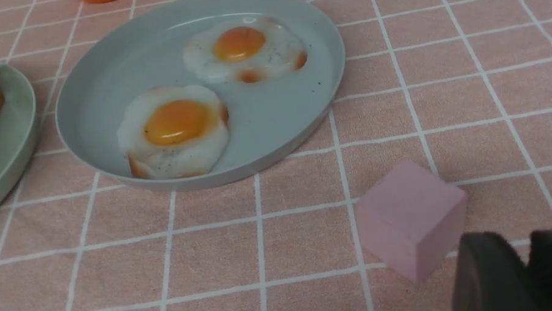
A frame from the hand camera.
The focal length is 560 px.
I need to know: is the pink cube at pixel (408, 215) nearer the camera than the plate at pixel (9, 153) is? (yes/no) Yes
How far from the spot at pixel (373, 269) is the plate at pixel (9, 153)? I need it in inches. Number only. 9.6
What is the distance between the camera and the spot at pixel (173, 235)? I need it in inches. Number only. 11.6
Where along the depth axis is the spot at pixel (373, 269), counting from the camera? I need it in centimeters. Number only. 25.8
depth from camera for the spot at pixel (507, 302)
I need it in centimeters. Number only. 8.2
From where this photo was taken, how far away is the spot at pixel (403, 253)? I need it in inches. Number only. 9.3
